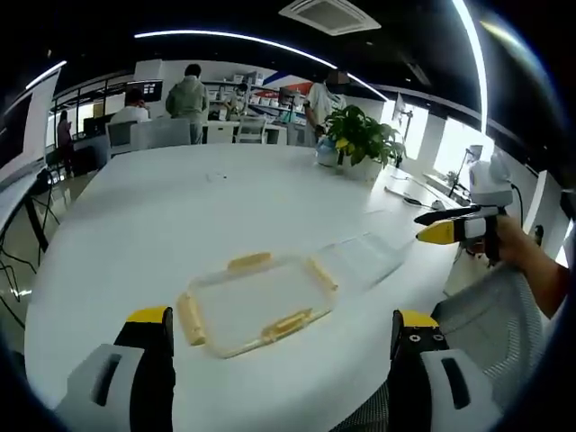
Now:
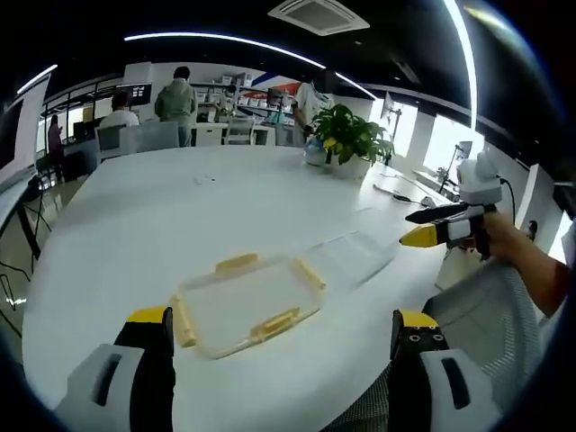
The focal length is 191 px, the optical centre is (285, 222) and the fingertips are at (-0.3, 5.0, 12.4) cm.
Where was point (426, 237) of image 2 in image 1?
[443, 233]
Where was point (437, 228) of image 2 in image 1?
[455, 224]
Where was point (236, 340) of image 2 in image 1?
[246, 340]
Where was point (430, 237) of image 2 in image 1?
[447, 233]
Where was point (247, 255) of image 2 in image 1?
[260, 254]
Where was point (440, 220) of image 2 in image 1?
[457, 217]
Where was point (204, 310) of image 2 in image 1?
[215, 308]
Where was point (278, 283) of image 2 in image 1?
[290, 282]
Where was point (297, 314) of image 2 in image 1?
[309, 315]
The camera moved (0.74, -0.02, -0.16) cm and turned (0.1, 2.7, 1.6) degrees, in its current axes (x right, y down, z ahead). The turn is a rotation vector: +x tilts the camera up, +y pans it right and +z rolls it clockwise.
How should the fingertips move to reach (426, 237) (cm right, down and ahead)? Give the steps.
In image 1: (443, 233)
Lens distortion: too large to triangulate
Depth by eye ≈ 19.2 cm
Right of the camera ≈ 17.7 cm
Down from the camera ≈ 1.8 cm
Offset = (right, down, depth) − fingertips = (17.7, 1.8, 19.2) − (-0.3, 5.0, 12.4) = (18.0, -3.2, 6.8) cm
Between the fingers? no
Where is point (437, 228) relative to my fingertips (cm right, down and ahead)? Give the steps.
In image 1: (455, 224)
Lens distortion: too large to triangulate
Depth by eye ≈ 18.7 cm
Right of the camera ≈ 19.5 cm
Down from the camera ≈ 0.7 cm
Offset = (right, down, depth) − fingertips = (19.5, 0.7, 18.7) − (-0.3, 5.0, 12.4) = (19.8, -4.3, 6.3) cm
Between the fingers? no
